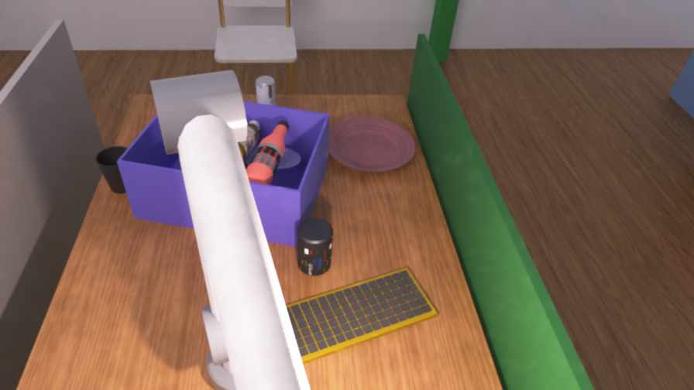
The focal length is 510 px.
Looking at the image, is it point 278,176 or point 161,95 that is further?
point 278,176

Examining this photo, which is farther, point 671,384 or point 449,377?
point 671,384

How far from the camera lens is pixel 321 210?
1260mm

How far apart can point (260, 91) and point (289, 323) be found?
3.297 ft

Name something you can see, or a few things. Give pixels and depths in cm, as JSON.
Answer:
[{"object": "can", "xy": [314, 246], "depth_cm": 103.8}, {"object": "bottle", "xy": [268, 155], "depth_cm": 113.2}, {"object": "plate", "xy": [370, 144], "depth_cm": 146.9}, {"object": "cup", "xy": [113, 171], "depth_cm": 120.0}]

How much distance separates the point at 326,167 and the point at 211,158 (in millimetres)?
769

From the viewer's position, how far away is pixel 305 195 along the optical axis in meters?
1.122

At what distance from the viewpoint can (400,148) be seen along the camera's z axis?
1.456 metres

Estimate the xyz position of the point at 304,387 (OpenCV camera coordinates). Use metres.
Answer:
(-0.044, 0.199, 0.528)

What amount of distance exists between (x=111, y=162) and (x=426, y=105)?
862mm

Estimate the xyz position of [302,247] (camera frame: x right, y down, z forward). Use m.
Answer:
(-0.092, 0.108, 1.053)

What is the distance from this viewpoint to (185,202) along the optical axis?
1.133 meters

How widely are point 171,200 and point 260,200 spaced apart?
0.213 meters

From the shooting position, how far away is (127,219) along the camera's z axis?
1197 millimetres

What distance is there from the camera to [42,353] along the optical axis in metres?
0.935

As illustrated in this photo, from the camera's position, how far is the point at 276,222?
1123 mm

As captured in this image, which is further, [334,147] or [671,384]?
[671,384]

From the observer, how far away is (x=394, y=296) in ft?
3.478
